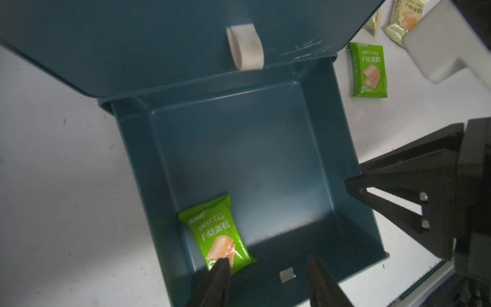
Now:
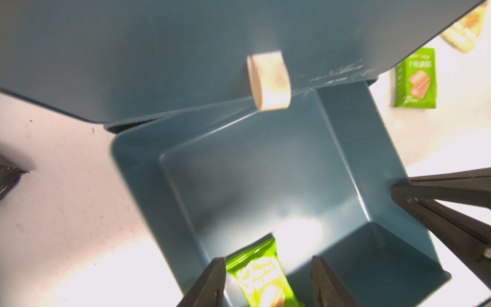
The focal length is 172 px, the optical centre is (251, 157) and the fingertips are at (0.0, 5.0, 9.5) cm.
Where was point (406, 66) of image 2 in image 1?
[360, 60]
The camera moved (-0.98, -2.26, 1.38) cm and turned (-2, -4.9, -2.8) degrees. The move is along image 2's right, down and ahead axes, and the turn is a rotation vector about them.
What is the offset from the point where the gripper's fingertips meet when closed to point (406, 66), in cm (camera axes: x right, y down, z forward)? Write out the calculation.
Match in image 1: (360, 60)
Lens distortion: small, but non-square pixels can throw off triangulation
Estimated depth ~ 20.9 cm
Right of the camera ~ 18.9 cm
Down from the camera ~ -10.5 cm
From the fingertips = (right, down, depth) - fingertips = (18.9, -10.5, 20.9) - (0.0, 5.0, 9.5) = (18.9, -15.5, 11.4) cm
If I closed now, would that point be between the fingertips? no
